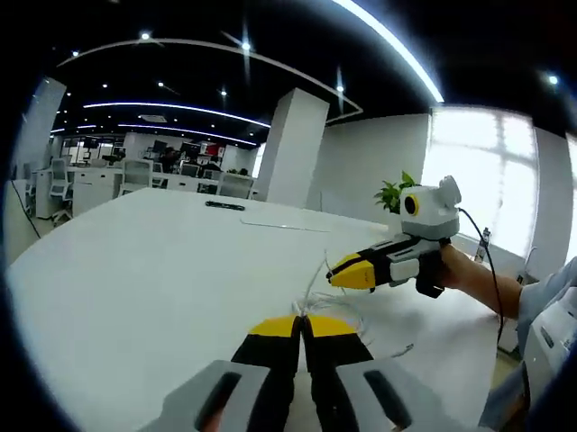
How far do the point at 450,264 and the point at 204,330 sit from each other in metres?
0.269

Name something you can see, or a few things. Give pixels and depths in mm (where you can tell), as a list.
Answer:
- earphone cable (309, 288)
- flat sheet (279, 223)
- potted plant (394, 192): 919 mm

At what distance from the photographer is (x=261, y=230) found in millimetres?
444

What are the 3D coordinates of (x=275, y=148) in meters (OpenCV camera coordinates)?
(-0.320, -1.148, 2.611)

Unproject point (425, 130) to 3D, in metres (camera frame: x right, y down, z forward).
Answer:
(1.728, -1.304, 1.899)

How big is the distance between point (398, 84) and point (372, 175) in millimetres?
1472

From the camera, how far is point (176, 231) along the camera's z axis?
0.922ft

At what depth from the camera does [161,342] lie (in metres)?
0.086

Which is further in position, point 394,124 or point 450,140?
point 394,124

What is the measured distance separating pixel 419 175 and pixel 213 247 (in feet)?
8.203

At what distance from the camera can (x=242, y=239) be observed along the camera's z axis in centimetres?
34.5

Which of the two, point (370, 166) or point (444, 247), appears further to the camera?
point (370, 166)

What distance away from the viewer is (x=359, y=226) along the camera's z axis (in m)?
1.016

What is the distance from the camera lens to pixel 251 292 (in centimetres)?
18.7

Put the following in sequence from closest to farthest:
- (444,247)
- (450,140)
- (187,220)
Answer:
1. (444,247)
2. (187,220)
3. (450,140)

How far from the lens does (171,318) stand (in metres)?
0.112

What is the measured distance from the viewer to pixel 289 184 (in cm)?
272.6

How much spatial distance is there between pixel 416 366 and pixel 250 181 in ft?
7.009
